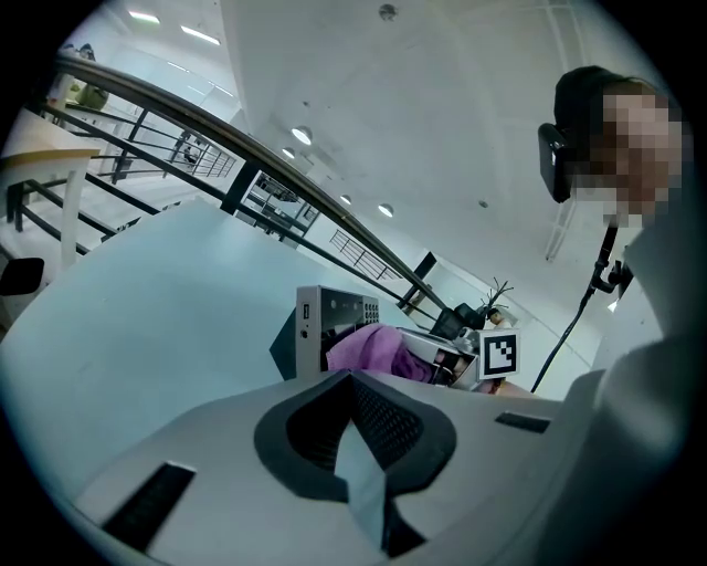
From this vantage point, how far off is point 358,156 in m? Leave out the unit.
Answer: 3.93
Estimate the distance between the camera and point 423,170. I need it in m. Leave out the unit.
Answer: 3.12
How much distance separates the camera from point 434,360 in m? Leave out the unit.
Answer: 0.22
What is the distance between the camera and point 455,223 in m? Leave out the unit.
Answer: 3.65
I need to know which of point 487,307 and point 316,344 is farther from the camera.
Answer: point 487,307
